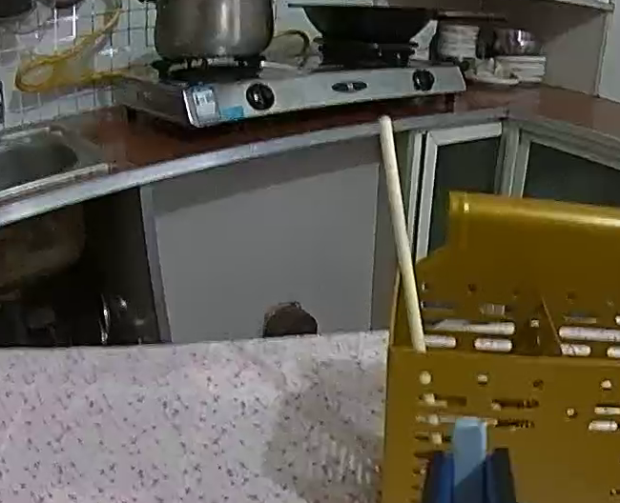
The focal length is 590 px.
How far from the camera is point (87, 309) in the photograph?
127.4cm

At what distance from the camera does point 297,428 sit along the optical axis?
14.30 inches

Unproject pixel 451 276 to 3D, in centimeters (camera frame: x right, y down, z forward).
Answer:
(7.0, 1.2, 28.5)

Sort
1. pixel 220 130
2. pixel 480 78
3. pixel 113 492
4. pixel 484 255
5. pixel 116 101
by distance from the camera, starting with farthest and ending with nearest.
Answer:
pixel 480 78 → pixel 116 101 → pixel 220 130 → pixel 113 492 → pixel 484 255

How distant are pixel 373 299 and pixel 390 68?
1.823 feet

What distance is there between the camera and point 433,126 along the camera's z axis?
1.241 m

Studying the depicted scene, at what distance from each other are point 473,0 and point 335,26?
0.754 m

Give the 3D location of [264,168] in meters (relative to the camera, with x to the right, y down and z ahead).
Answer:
(-0.088, -0.156, 1.101)

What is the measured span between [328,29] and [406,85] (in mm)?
252

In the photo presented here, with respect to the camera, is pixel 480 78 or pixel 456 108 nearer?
pixel 456 108

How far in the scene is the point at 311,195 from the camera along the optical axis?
119.6cm

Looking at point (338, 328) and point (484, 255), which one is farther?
point (338, 328)

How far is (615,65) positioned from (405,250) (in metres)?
1.740

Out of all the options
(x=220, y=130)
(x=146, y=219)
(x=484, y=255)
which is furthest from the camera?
(x=220, y=130)

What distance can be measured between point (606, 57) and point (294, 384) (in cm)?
172.5

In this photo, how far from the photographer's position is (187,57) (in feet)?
3.583

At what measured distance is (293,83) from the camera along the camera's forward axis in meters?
1.085

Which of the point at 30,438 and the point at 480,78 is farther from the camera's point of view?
the point at 480,78

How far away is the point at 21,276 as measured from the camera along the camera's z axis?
2.897 ft

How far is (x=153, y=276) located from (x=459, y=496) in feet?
2.970

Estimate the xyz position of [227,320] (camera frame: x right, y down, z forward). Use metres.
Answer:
(-0.167, 0.133, 1.164)

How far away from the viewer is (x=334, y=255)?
130.1cm

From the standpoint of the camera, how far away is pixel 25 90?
118.5cm
